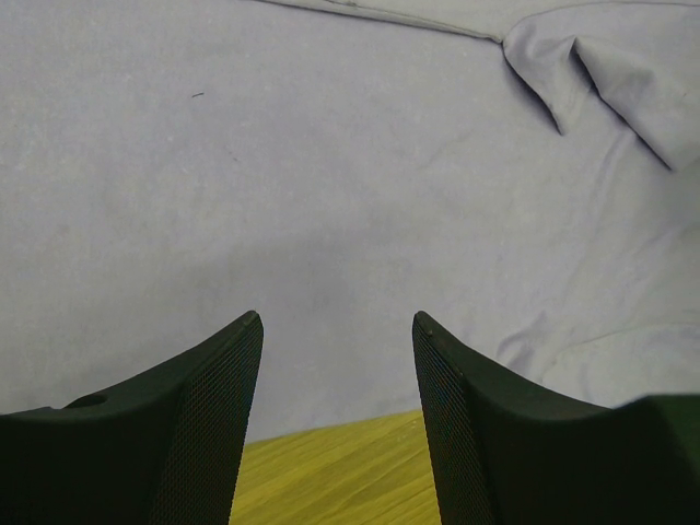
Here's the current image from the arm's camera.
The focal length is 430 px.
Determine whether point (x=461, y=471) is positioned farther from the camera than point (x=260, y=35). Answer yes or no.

no

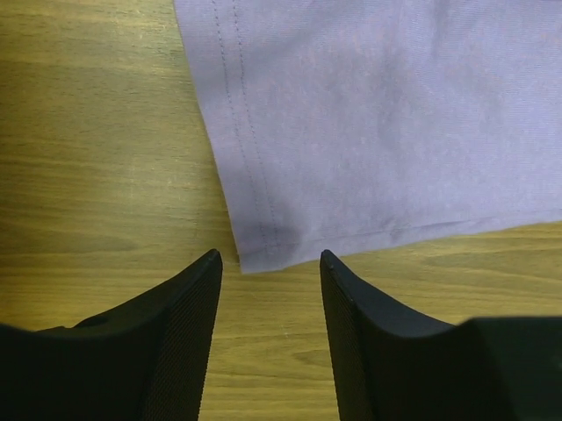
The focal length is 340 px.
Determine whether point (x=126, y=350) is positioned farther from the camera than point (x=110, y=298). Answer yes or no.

no

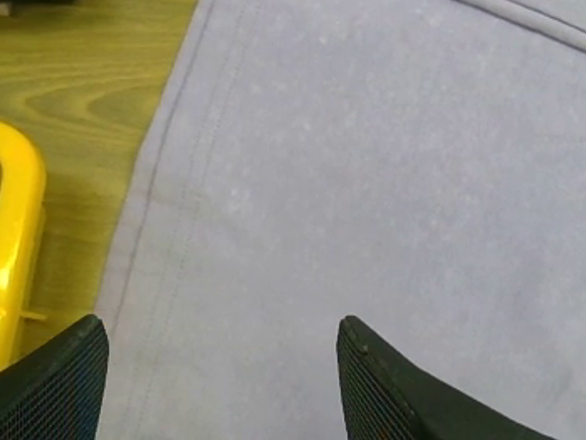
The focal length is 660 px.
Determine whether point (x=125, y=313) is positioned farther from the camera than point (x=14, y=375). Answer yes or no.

yes

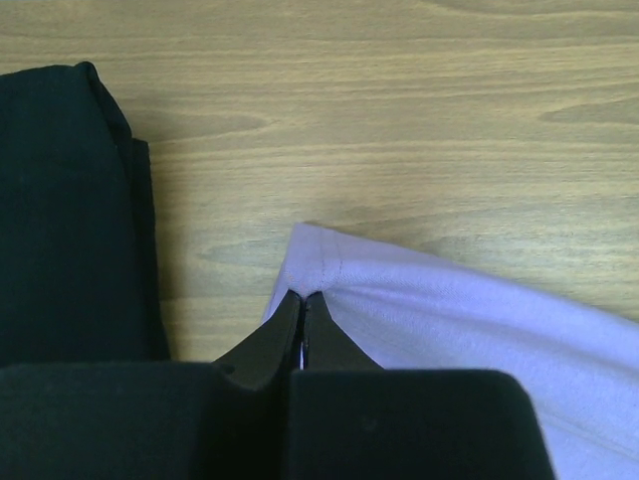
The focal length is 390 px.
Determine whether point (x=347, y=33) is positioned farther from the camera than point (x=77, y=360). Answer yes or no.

yes

